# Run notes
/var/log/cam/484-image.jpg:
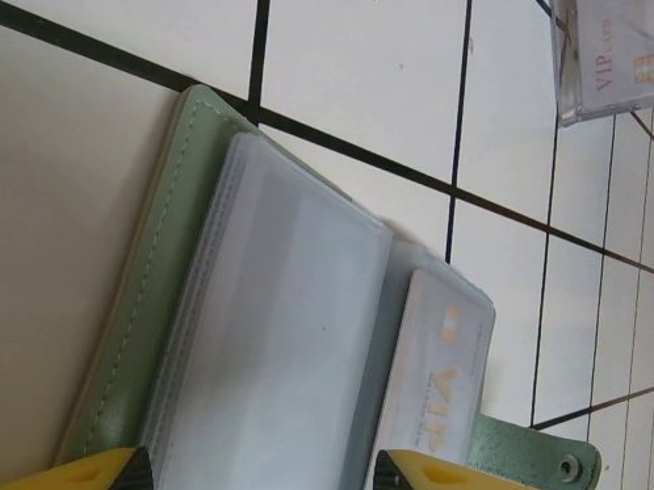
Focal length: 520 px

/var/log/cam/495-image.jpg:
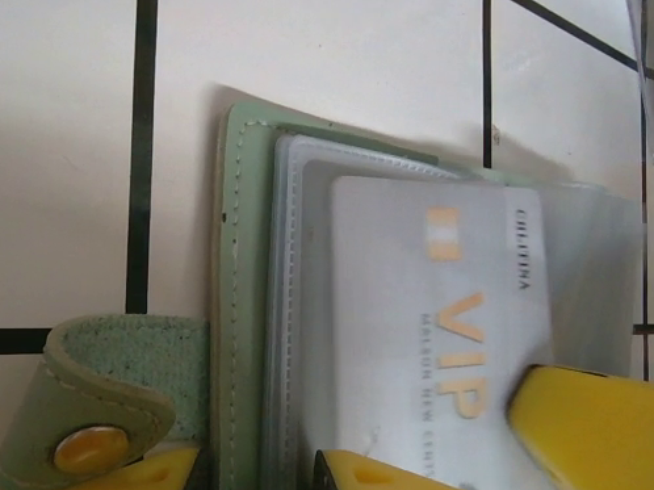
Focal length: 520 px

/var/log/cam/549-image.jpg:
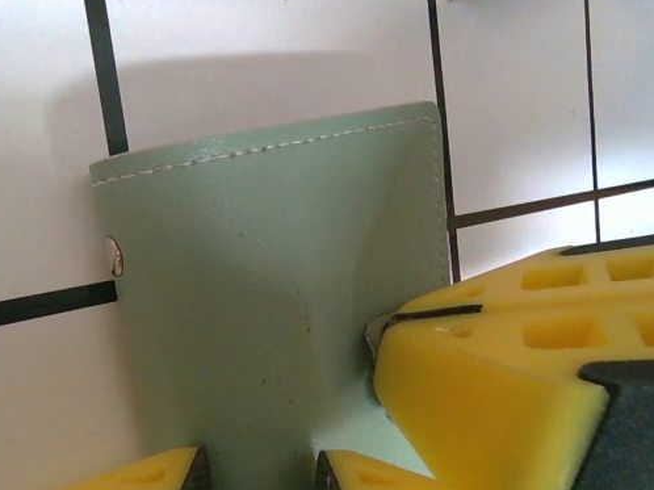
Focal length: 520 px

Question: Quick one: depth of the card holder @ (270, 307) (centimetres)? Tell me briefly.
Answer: Estimated at 8.7 cm.

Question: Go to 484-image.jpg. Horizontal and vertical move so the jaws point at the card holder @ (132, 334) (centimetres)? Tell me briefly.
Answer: 2.5 cm left and 1.9 cm up to line up with the card holder @ (132, 334).

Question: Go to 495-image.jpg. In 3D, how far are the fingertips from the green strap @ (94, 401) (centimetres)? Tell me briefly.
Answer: Something like 3.4 cm.

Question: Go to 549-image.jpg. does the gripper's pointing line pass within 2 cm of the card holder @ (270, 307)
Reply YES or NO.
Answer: NO

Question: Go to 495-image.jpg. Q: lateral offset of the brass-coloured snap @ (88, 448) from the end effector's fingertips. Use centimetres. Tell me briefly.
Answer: Approximately 2.7 cm left.

